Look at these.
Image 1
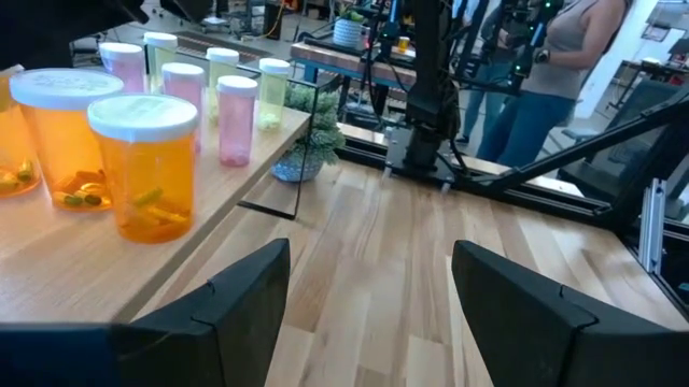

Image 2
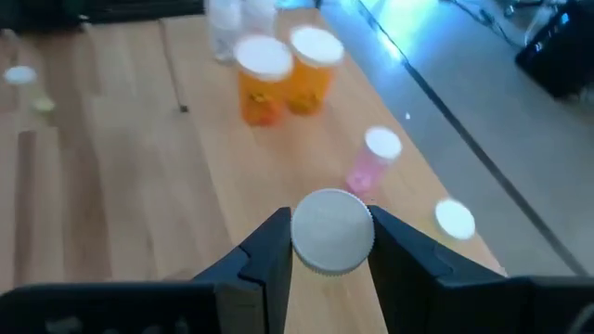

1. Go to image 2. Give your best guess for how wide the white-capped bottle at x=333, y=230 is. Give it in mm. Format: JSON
{"estimate_mm": 25}
